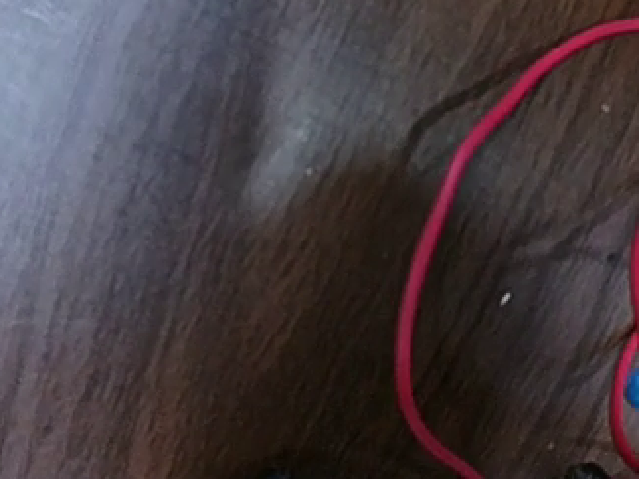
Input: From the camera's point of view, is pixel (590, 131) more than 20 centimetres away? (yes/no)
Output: No.
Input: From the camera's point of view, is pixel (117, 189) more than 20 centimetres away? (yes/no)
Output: No.
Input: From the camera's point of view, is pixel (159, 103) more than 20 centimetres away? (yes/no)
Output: No.
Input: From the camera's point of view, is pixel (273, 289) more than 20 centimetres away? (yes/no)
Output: No.
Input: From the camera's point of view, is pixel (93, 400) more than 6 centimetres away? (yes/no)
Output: Yes.
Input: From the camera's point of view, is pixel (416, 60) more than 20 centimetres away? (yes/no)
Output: No.
